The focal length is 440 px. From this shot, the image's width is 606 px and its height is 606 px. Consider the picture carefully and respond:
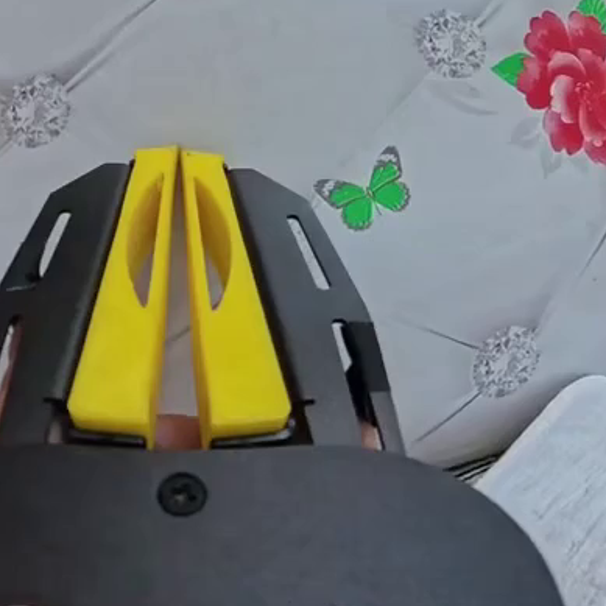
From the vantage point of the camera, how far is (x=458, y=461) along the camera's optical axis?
21.7cm

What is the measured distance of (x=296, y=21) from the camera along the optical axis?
6.52 inches

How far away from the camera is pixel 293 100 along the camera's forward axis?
0.567 ft

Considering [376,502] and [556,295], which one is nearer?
[376,502]

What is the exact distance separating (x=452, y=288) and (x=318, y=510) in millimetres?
155

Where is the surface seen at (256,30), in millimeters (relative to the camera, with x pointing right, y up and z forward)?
(-16, 117, 164)

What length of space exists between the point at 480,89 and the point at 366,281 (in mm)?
103

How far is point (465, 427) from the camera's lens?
21.2 centimetres

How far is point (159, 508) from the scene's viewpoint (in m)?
0.054

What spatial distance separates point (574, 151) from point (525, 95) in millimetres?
39

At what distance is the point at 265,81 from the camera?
0.556 ft

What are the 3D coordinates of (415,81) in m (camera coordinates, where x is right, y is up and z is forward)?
(0.055, 0.094, 0.178)

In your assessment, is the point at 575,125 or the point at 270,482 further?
the point at 575,125

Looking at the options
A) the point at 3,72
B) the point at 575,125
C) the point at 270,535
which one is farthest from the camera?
the point at 575,125

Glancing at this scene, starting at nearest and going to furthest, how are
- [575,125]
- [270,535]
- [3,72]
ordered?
1. [270,535]
2. [3,72]
3. [575,125]

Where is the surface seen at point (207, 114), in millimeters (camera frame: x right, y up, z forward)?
(-39, 78, 169)

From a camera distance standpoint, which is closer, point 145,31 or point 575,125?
point 145,31

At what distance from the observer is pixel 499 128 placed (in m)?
0.188

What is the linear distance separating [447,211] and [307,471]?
6.12 inches

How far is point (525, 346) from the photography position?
208 millimetres

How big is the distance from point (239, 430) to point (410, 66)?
0.173 metres

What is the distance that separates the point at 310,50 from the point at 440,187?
0.083m

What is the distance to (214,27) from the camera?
16.1 cm
